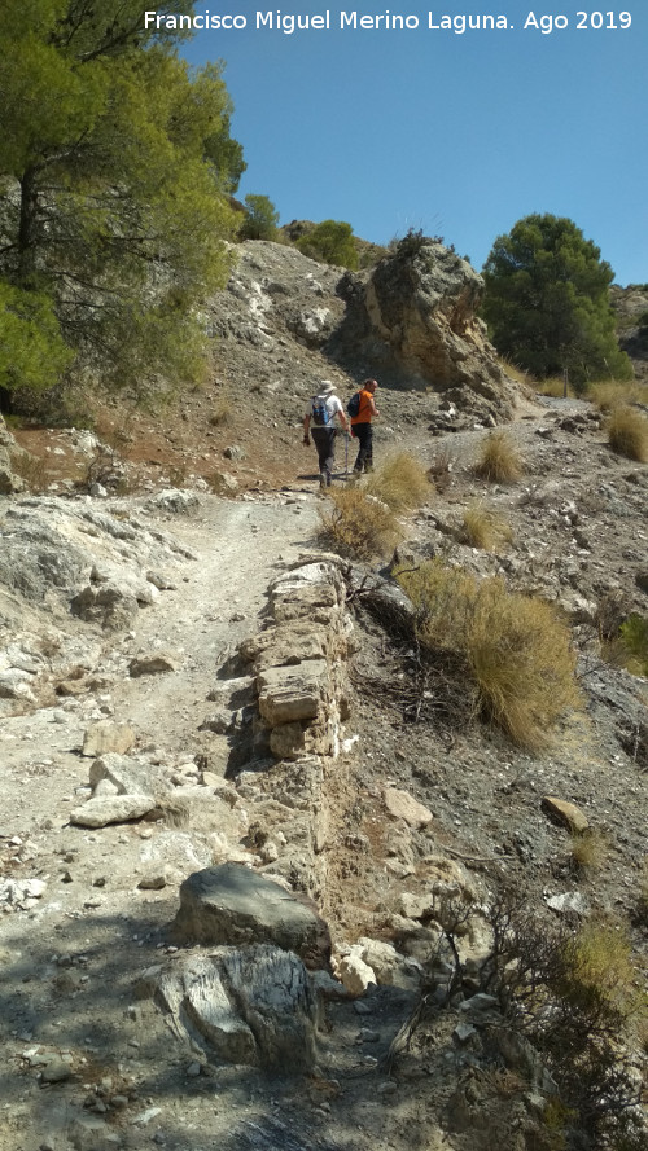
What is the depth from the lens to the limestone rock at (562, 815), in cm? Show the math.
Opposite edges: (542, 799), (589, 828)
Actual size across the view ≈ 39.6 cm
Size in the image = √((589 − 542)² + (828 − 799)²) = 55 px
Focal length ≈ 890 px
Distance from the camera = focal length × actual size / size in the image = 890 × 39.6 / 55 = 640.8 cm
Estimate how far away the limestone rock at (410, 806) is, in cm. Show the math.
Opposite edges: (383, 788), (428, 825)
Actual size across the view ≈ 37.4 cm
Size in the image = √((428 − 383)² + (825 − 788)²) = 58 px
Distance from the camera = focal length × actual size / size in the image = 890 × 37.4 / 58 = 573.9 cm
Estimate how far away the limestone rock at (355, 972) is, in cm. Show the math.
Opposite edges: (341, 955), (367, 993)
Actual size across the view ≈ 17.5 cm
Size in the image = √((367 − 341)² + (993 − 955)²) = 46 px
Distance from the camera = focal length × actual size / size in the image = 890 × 17.5 / 46 = 338.6 cm
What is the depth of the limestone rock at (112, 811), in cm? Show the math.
Opposite edges: (69, 818), (155, 800)
Actual size across the view ≈ 38.9 cm
Size in the image = √((155 − 69)² + (818 − 800)²) = 88 px
Distance from the camera = focal length × actual size / size in the image = 890 × 38.9 / 88 = 393.4 cm
